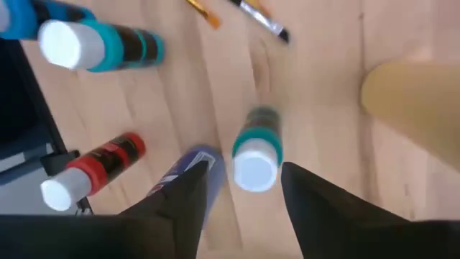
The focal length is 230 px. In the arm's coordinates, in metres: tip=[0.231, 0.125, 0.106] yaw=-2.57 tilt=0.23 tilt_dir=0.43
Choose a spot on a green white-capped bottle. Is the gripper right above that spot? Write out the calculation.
Green white-capped bottle: pixel (256, 147)
Spot straight below the gripper: (257, 149)
Offset right in the image: about -0.002 m
Offset up in the image: about 0.001 m
Image right, in the arm's axes = (cos(yaw), sin(yaw)) = (cos(-2.57), sin(-2.57)) = (-0.841, -0.541)
Image up, in the arm's axes = (-sin(yaw), cos(yaw)) = (0.541, -0.841)
Move = offset right * image right + offset up * image up = -0.002 * (-0.841, -0.541) + 0.001 * (0.541, -0.841) = (0.002, 0.000) m
Target = tip + move = (0.231, 0.125) + (0.002, 0.000) = (0.233, 0.125) m
Distance to move = sqrt(0.002^2 + 0.000^2) = 0.002 m
Lined up (within 0.02 m)? 0.002 < 0.02, so yes
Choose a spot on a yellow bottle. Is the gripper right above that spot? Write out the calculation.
Yellow bottle: pixel (410, 101)
Spot straight below the gripper: (257, 149)
Offset right in the image: about 0.083 m
Offset up in the image: about 0.027 m
Image right, in the arm's axes = (cos(yaw), sin(yaw)) = (cos(-2.57), sin(-2.57)) = (-0.841, -0.541)
Image up, in the arm's axes = (-sin(yaw), cos(yaw)) = (0.541, -0.841)
Move = offset right * image right + offset up * image up = 0.083 * (-0.841, -0.541) + 0.027 * (0.541, -0.841) = (-0.055, -0.068) m
Target = tip + move = (0.231, 0.125) + (-0.055, -0.068) = (0.176, 0.057) m
Distance to move = sqrt((-0.055)^2 + (-0.068)^2) = 0.087 m
Lined up (within 0.02 m)? 0.087 >= 0.02, so no
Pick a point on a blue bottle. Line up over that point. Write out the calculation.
Blue bottle: pixel (215, 175)
Spot straight below the gripper: (257, 149)
Offset right in the image: about -0.043 m
Offset up in the image: about -0.056 m
Image right, in the arm's axes = (cos(yaw), sin(yaw)) = (cos(-2.57), sin(-2.57)) = (-0.841, -0.541)
Image up, in the arm's axes = (-sin(yaw), cos(yaw)) = (0.541, -0.841)
Move = offset right * image right + offset up * image up = -0.043 * (-0.841, -0.541) + (-0.056) * (0.541, -0.841) = (0.006, 0.070) m
Target = tip + move = (0.231, 0.125) + (0.006, 0.070) = (0.237, 0.195) m
Distance to move = sqrt(0.006^2 + 0.070^2) = 0.070 m
Lined up to begin with (within 0.02 m)? 0.070 >= 0.02, so no
